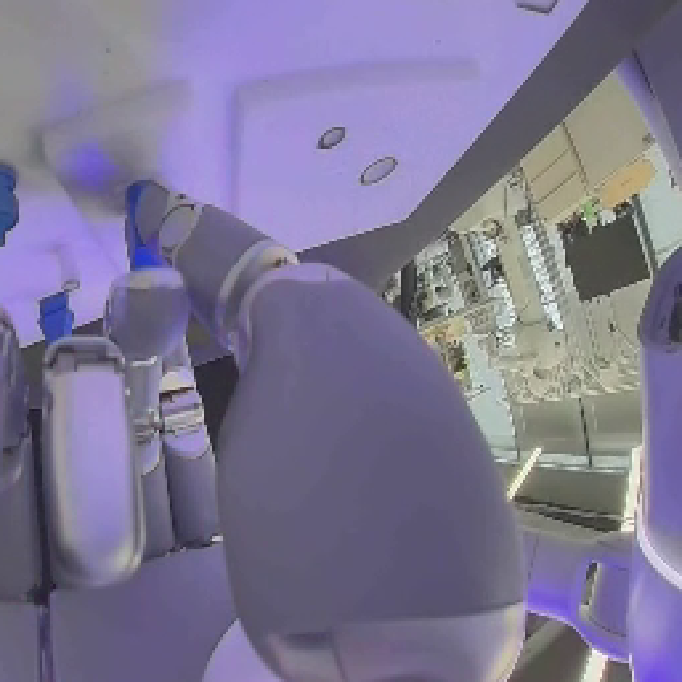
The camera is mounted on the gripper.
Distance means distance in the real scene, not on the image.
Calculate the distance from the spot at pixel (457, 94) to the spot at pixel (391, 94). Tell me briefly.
About 4.3 cm apart.
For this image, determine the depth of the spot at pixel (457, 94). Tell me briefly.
Maybe 15.5 cm.
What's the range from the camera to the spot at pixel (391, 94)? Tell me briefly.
I'd say 13.5 cm.
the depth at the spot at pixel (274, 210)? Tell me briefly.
The depth is 18.7 cm.
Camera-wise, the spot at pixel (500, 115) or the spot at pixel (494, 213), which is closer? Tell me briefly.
The spot at pixel (500, 115) sits closer.
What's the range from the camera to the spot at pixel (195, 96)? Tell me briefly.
Maybe 9.8 cm.
